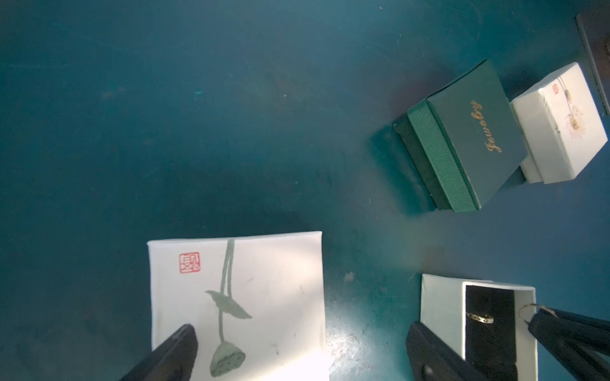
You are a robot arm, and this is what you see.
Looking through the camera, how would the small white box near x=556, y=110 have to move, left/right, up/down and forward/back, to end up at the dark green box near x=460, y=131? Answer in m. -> left: 0.117 m, down: 0.031 m and back: 0.042 m
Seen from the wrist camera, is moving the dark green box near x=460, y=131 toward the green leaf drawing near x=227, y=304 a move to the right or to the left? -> left
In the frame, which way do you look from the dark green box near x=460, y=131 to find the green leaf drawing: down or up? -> down
